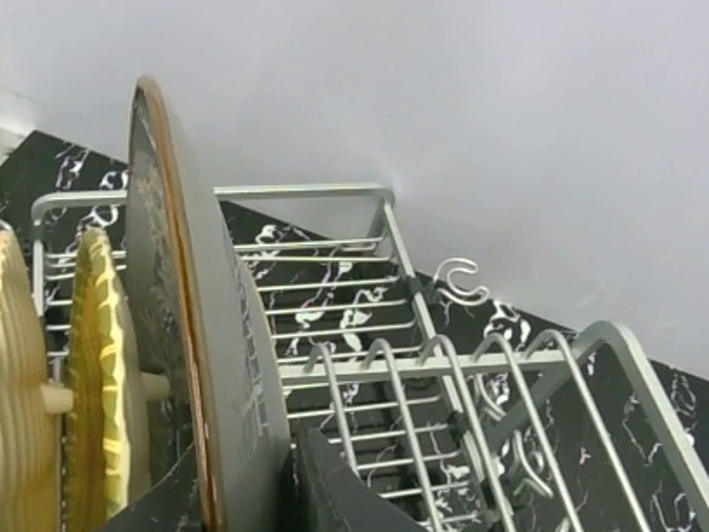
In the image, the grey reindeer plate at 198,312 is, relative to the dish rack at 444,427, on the left.
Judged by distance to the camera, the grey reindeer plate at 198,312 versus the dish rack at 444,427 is closer.
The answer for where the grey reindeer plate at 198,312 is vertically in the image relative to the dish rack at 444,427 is up.
